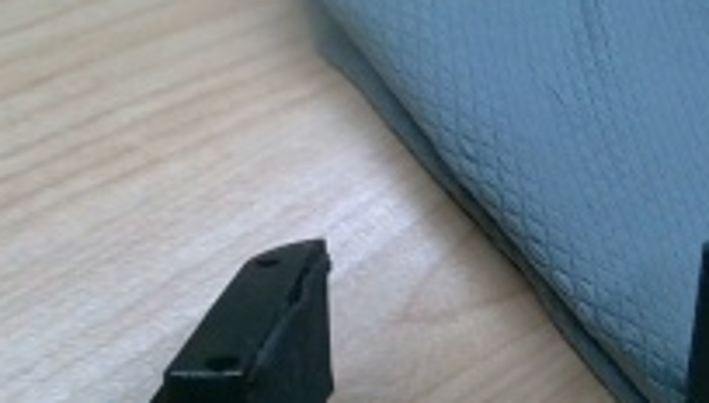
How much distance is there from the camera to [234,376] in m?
0.068

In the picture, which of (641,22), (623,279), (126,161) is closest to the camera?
(623,279)

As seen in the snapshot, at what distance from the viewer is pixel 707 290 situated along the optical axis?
8.6 cm

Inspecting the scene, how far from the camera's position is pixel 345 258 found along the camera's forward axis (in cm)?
12.7

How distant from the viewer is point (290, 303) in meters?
0.083

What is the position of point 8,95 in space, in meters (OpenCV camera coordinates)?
(-0.060, -0.018, 0.142)

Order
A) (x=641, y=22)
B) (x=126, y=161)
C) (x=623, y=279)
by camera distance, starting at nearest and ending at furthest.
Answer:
(x=623, y=279) < (x=126, y=161) < (x=641, y=22)

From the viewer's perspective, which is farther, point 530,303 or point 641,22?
point 641,22

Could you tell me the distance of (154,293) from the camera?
4.83 inches

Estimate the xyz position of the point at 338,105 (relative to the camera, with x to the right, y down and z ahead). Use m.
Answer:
(-0.002, -0.018, 0.144)

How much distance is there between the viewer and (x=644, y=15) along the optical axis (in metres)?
0.157

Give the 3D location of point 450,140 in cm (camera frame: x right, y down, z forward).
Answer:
(1.7, -1.1, 13.4)

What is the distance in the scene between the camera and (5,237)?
12.7 cm

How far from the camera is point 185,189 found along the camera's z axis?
133 mm

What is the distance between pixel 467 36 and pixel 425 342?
6.2cm

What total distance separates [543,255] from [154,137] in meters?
0.071

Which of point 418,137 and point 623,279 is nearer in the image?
point 623,279

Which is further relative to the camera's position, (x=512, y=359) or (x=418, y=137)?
(x=418, y=137)

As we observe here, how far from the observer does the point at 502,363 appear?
11.8 centimetres

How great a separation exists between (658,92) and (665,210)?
1.37 inches

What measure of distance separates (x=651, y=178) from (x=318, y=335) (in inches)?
2.75

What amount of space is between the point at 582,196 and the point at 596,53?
0.127 ft
